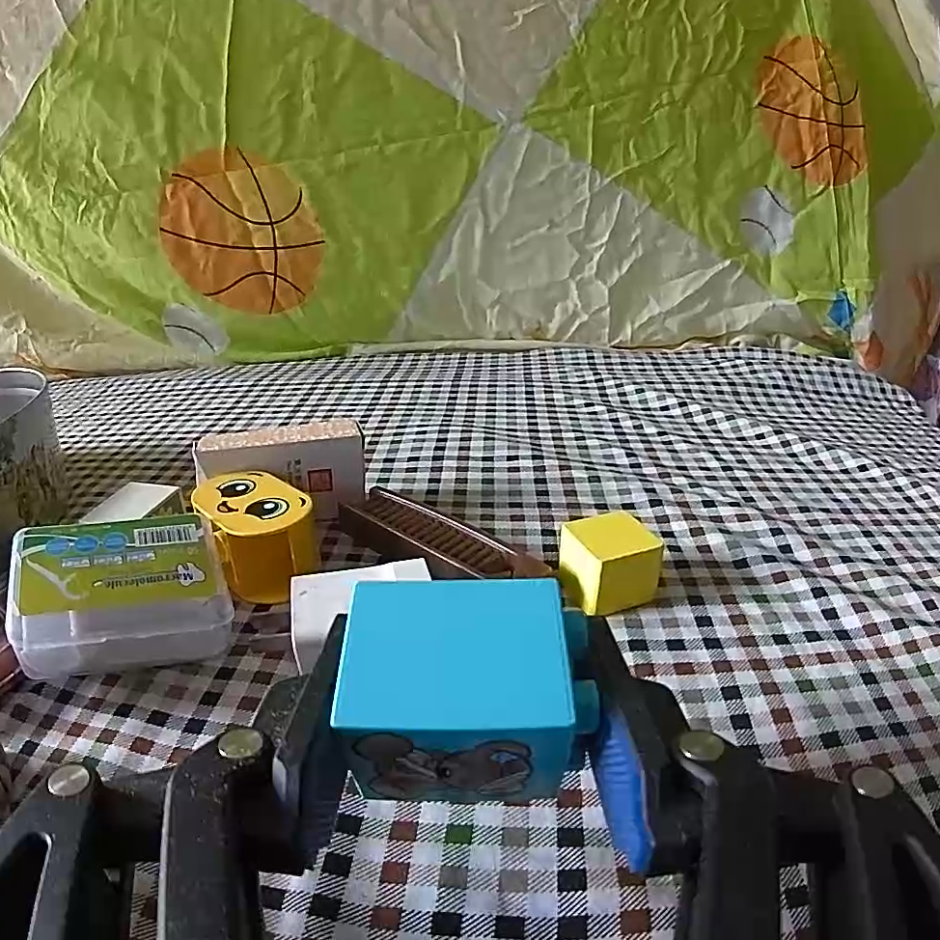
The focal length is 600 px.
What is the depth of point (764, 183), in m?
0.46
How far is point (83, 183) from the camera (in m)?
0.42
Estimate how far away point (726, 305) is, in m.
0.51
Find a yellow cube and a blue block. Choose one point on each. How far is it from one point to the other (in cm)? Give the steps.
Yellow cube: pixel (612, 560), depth ≈ 19.5 cm
Blue block: pixel (456, 704), depth ≈ 8.6 cm
Offset in the image plane ≈ 5.1 cm
Depth offset = 19.5 - 8.6 = 10.9 cm
Straight-line distance = sqrt(offset in the image plane^2 + depth offset^2) = sqrt(5.1^2 + 10.9^2) = 12.0 cm
